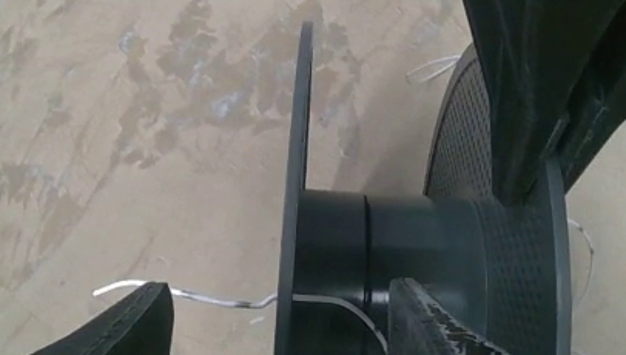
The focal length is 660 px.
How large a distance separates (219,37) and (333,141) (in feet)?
0.379

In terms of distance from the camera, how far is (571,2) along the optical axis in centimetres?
11.9

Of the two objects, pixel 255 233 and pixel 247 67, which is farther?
pixel 247 67

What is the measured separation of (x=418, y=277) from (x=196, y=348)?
21.0cm

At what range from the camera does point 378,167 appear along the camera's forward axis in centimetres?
37.8

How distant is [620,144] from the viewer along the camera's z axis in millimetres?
339

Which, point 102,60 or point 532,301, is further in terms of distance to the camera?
point 102,60

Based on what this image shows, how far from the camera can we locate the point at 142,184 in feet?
1.398

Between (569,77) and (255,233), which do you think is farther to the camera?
(255,233)

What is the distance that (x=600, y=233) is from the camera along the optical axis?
0.328m

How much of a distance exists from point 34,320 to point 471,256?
317 millimetres

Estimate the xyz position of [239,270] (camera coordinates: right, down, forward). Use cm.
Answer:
(-4.2, 5.4, 38.4)

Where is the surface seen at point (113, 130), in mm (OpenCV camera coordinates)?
(-135, -32, 448)

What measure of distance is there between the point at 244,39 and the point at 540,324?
12.70 inches

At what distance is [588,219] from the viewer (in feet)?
1.090

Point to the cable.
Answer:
[207,298]

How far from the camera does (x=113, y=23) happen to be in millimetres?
479

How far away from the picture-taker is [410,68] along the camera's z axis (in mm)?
391

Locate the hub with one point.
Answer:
(384, 272)
